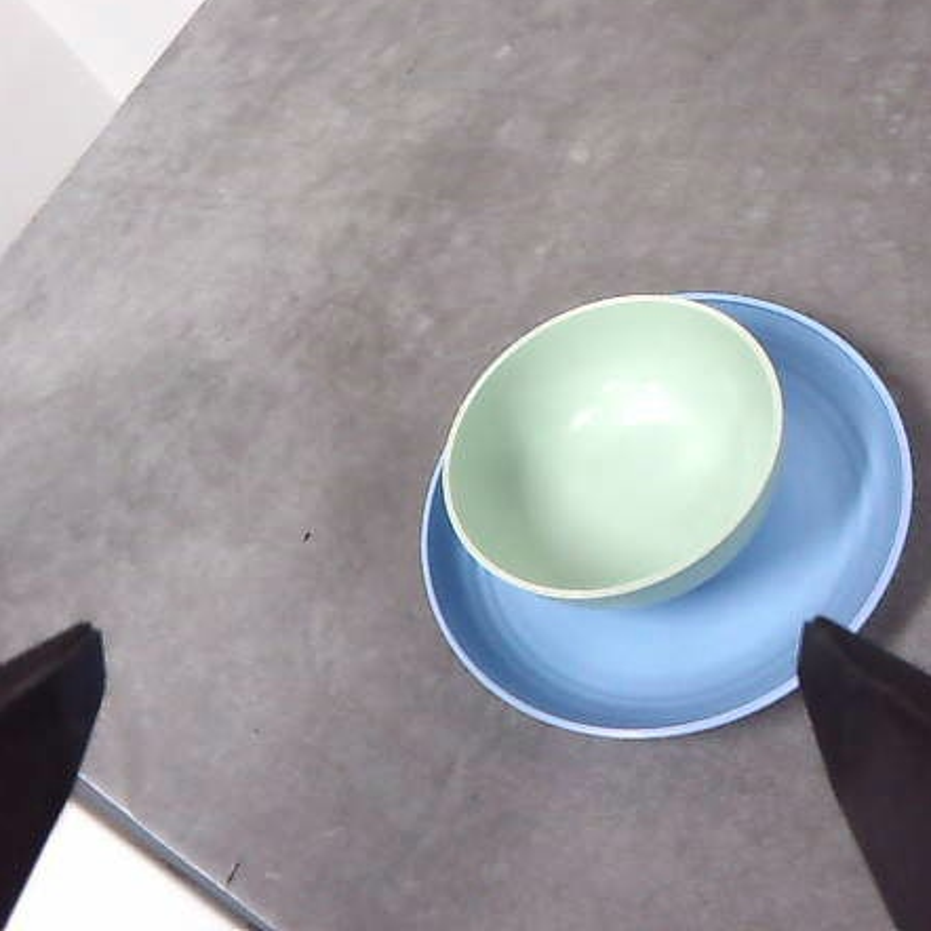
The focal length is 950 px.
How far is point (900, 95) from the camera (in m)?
0.461
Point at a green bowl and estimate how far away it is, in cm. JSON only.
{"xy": [613, 447], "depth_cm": 42.2}
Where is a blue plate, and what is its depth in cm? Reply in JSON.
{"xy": [683, 666], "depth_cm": 35.8}
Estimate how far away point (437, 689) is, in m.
0.406
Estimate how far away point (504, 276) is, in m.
0.521
